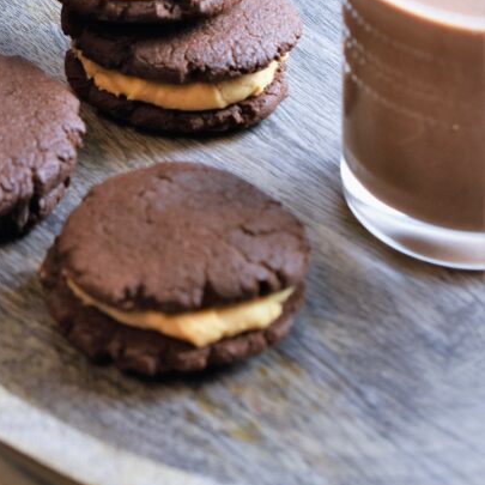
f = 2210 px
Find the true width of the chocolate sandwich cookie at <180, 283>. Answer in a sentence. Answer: The chocolate sandwich cookie at <180, 283> is roughly 0.057m across.
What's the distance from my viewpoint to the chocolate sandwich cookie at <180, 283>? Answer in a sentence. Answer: The estimated depth of the chocolate sandwich cookie at <180, 283> from the camera is 0.462m.
